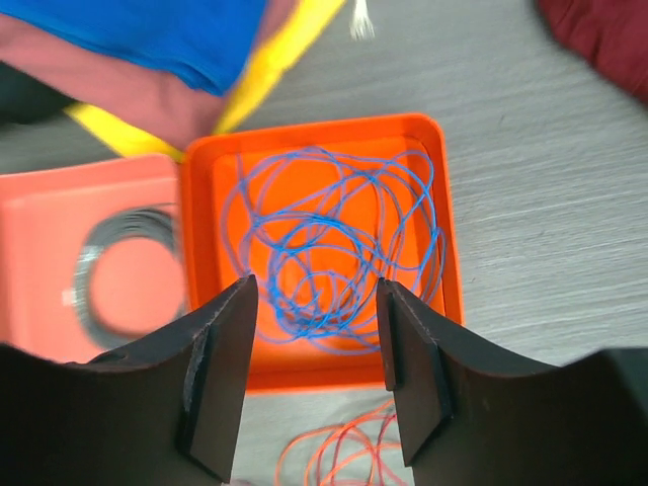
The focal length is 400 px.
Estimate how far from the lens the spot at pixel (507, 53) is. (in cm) about 32.2 cm
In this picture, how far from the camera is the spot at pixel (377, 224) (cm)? about 32.2 cm
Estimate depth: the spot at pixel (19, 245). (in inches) about 13.4 in
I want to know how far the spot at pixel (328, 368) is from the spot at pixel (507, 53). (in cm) about 29.6 cm
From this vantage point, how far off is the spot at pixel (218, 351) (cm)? about 9.3 cm
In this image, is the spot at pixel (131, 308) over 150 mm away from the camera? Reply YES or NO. YES
